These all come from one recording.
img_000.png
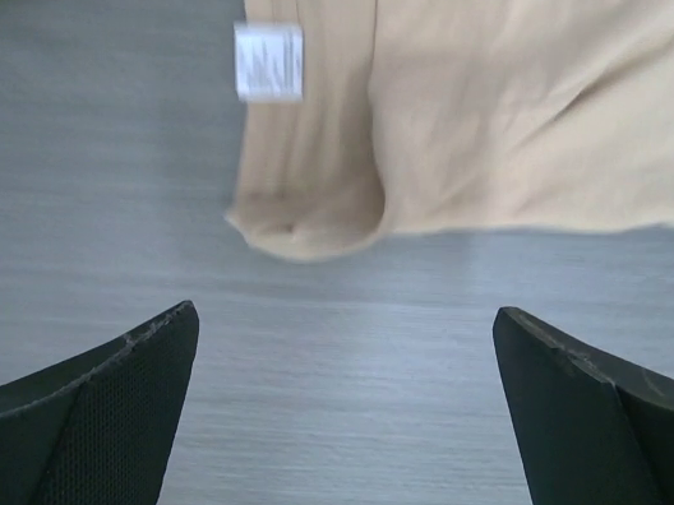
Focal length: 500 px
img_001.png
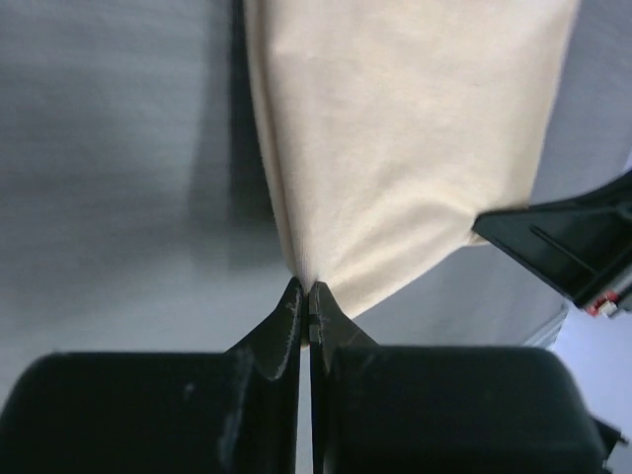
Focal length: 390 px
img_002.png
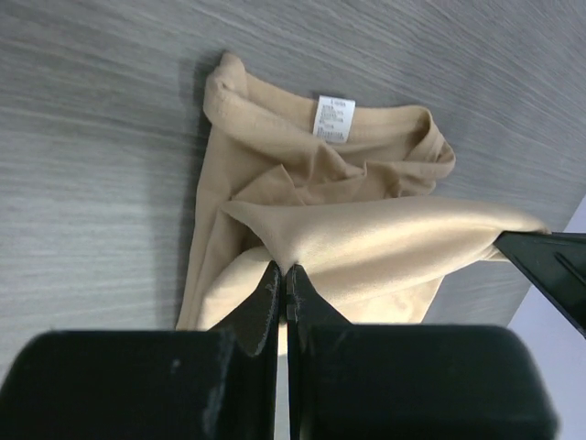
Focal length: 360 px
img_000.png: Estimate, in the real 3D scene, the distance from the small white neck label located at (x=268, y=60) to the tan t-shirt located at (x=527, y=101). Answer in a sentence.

I'd say 13.1 centimeters.

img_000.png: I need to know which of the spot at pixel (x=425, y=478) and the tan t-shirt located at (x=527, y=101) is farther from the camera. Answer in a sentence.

The spot at pixel (x=425, y=478) is farther.

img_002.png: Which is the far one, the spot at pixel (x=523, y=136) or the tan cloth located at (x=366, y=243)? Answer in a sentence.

The spot at pixel (x=523, y=136) is the farther one.

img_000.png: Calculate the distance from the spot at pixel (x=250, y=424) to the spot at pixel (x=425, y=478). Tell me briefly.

Approximately 10.8 centimeters.

